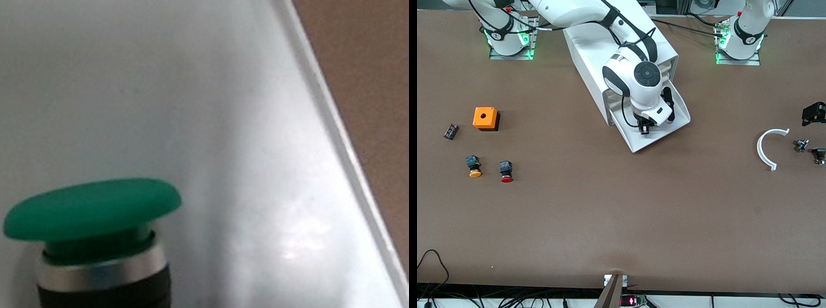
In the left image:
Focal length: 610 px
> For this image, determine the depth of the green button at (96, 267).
I'd say 0.130 metres.
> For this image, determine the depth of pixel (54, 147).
I'd say 0.160 metres.
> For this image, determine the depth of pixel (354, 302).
I'd say 0.167 metres.
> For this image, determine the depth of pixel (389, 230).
I'd say 0.213 metres.
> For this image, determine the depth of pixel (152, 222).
I'd say 0.142 metres.
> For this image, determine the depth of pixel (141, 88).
I'd say 0.160 metres.
